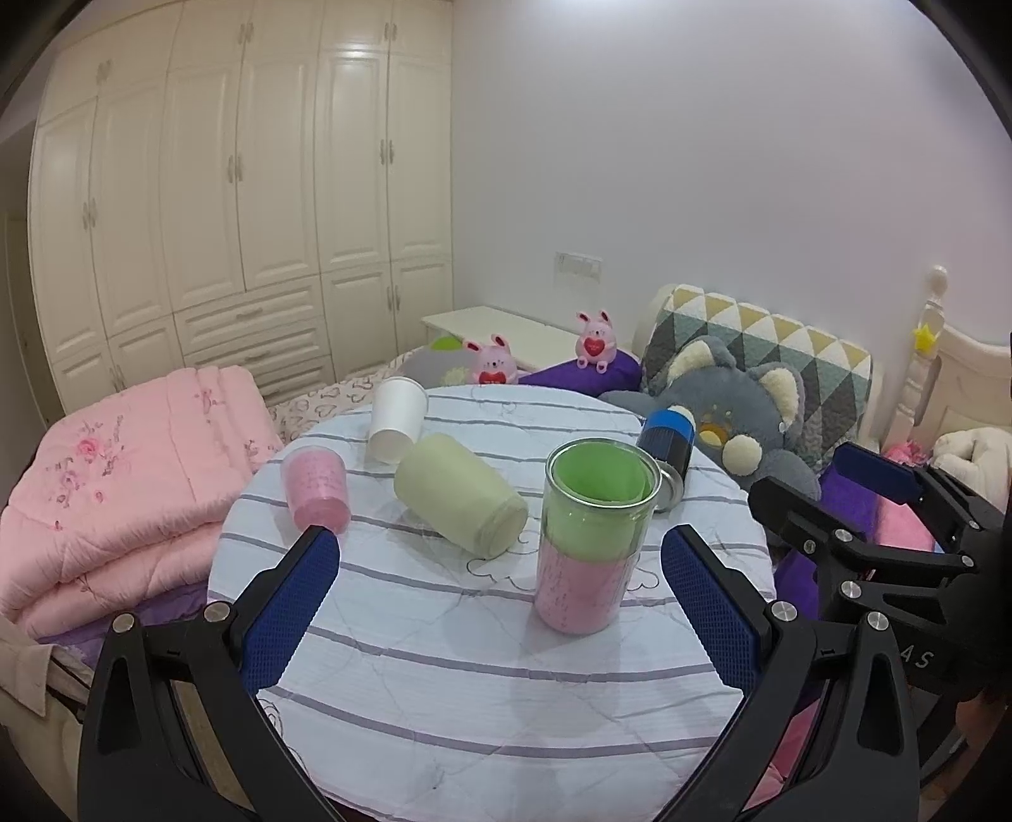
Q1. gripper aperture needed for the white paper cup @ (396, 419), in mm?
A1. about 60 millimetres

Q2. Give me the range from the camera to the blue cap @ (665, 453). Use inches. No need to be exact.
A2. about 14 inches

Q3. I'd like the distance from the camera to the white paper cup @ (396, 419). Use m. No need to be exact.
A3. about 0.42 metres

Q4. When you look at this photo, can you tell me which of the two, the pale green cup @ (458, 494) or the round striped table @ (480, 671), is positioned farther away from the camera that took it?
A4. the pale green cup

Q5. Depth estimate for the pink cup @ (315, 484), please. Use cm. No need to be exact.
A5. about 31 centimetres

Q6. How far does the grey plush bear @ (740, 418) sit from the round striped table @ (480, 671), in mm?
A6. about 797 millimetres

